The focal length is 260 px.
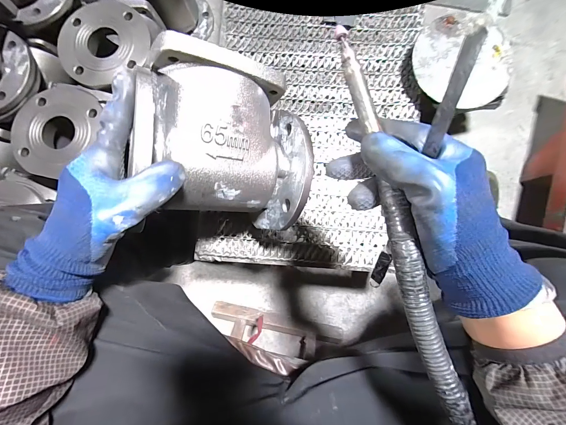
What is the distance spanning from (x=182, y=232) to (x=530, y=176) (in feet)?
2.72

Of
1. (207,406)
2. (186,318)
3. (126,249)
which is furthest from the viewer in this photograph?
(126,249)

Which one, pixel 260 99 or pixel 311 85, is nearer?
pixel 260 99

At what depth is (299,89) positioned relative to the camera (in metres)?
0.49

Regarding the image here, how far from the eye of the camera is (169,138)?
0.26m

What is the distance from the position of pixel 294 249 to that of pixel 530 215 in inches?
22.75

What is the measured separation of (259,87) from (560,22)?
91.5 centimetres

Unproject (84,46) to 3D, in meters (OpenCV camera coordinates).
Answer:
(-0.390, -0.327, 0.509)

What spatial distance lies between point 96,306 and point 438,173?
0.29 meters

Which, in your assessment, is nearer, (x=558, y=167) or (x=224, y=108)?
(x=224, y=108)

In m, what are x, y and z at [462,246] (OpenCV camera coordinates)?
(0.118, 0.022, 0.170)

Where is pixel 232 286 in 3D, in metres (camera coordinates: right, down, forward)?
(-0.128, 0.186, 0.662)

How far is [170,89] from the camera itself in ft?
0.89

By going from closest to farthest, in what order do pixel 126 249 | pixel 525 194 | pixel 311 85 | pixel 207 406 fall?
pixel 207 406, pixel 126 249, pixel 311 85, pixel 525 194

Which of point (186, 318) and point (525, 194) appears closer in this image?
point (186, 318)

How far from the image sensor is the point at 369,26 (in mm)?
492

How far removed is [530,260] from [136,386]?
0.45m

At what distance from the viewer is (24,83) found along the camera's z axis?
0.49 m

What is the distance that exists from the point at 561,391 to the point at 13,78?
0.83m

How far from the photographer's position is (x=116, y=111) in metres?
0.23

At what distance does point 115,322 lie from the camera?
10.93 inches

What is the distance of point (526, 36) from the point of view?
0.68 meters

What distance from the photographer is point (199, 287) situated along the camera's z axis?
0.66 meters
